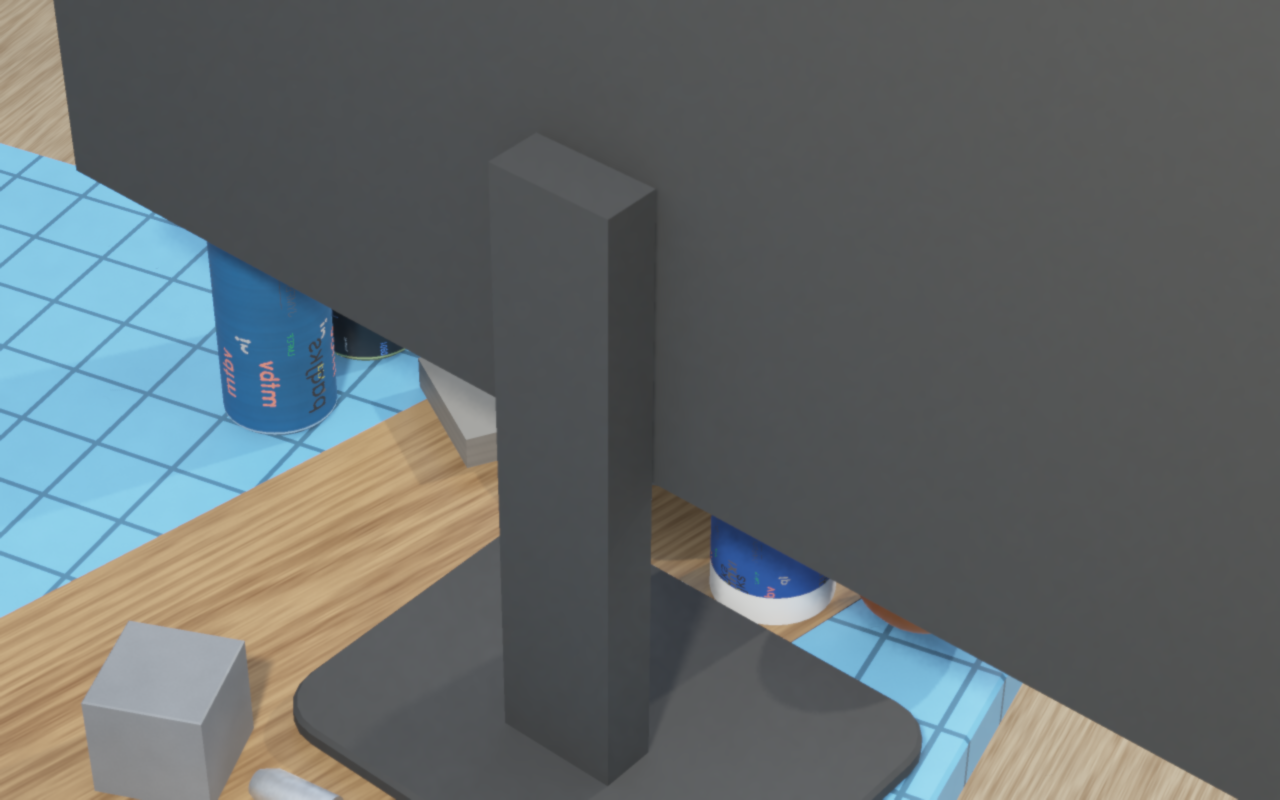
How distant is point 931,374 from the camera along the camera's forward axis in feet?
3.067

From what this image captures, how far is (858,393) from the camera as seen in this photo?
0.963m

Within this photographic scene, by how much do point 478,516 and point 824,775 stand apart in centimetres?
22.4

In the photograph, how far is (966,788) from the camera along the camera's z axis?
221.1 centimetres

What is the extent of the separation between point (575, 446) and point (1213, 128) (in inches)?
12.12

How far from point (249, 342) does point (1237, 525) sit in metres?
0.548

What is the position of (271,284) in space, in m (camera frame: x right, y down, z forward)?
(-0.163, -0.051, 1.265)

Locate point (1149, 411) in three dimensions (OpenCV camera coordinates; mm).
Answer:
(157, 4, 879)

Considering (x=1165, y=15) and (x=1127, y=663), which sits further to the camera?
(x=1127, y=663)

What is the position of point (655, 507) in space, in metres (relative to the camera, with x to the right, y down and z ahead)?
(0.007, 0.048, 1.282)

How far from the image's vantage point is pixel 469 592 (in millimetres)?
1220

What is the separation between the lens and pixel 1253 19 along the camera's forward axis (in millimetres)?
784

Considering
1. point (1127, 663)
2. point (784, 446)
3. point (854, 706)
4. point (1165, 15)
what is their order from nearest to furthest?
point (1165, 15) → point (1127, 663) → point (784, 446) → point (854, 706)

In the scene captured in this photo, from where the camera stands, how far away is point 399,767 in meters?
1.137

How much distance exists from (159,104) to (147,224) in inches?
12.03

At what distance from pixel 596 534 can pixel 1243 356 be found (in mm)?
294

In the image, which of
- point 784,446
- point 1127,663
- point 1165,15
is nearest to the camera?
point 1165,15

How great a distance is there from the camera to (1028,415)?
914mm

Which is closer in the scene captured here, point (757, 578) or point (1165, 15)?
point (1165, 15)

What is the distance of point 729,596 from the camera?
1221mm

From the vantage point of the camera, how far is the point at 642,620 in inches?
43.17

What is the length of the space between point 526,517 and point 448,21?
192mm
